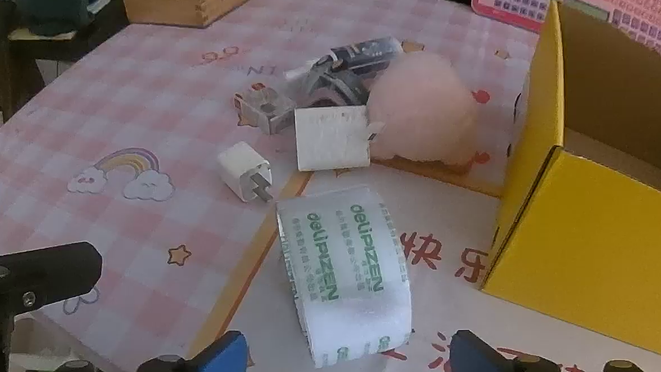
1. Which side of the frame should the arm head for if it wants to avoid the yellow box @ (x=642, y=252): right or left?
Left
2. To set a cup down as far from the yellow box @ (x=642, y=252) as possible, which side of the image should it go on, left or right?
Left
